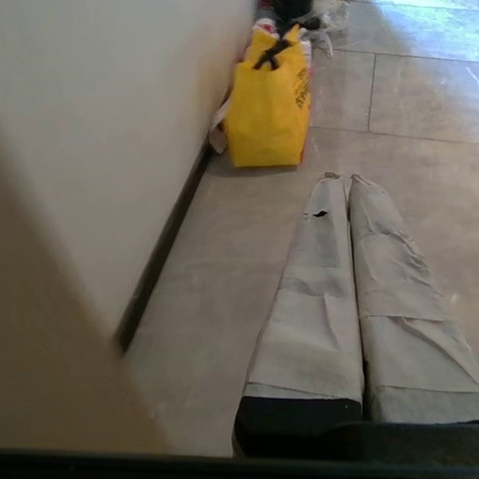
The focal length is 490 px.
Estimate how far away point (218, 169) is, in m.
1.14
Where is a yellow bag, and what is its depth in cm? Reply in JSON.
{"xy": [266, 119], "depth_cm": 101.9}
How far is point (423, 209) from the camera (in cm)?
106.0
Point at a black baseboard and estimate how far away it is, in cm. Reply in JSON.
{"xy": [170, 230], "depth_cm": 97.2}
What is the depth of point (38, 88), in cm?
54.8
